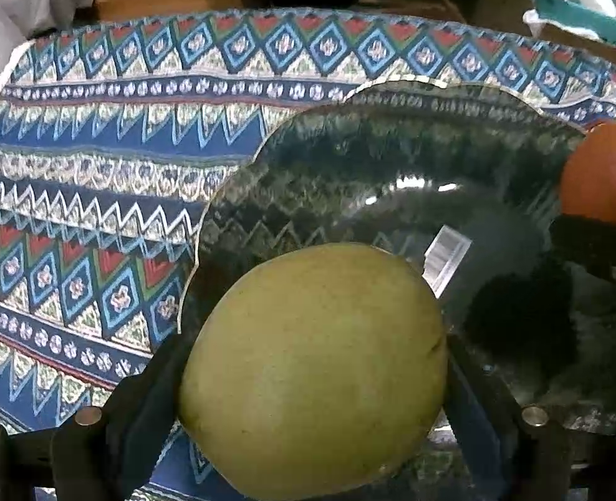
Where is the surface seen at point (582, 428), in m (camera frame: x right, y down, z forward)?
(0.151, 0.100, 0.155)

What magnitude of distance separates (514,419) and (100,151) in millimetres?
295

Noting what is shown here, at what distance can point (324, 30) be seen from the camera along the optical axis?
0.853 ft

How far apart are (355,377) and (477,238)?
161 millimetres

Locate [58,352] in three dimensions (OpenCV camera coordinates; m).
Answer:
(-0.160, 0.067, 0.202)

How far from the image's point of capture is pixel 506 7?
0.430 m

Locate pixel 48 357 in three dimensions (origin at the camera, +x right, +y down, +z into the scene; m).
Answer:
(-0.168, 0.071, 0.200)

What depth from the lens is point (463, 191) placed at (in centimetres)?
21.5

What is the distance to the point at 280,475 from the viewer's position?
7.8 cm

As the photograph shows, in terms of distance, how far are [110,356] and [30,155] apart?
7.60 inches

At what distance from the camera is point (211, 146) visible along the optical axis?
251 millimetres

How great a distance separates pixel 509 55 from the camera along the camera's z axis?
24.5cm

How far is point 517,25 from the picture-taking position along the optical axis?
1.356ft

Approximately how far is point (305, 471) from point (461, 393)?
4.2cm

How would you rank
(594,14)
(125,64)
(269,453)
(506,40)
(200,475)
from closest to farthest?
(269,453)
(200,475)
(506,40)
(125,64)
(594,14)

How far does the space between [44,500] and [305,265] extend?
9.30 inches

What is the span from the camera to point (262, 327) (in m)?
0.085

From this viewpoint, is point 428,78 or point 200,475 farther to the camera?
point 428,78

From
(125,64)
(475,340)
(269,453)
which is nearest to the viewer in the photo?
(269,453)

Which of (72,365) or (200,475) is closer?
(200,475)

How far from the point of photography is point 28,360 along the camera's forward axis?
7.80 inches

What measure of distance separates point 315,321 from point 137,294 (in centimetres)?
17.2

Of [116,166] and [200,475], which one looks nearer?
[200,475]
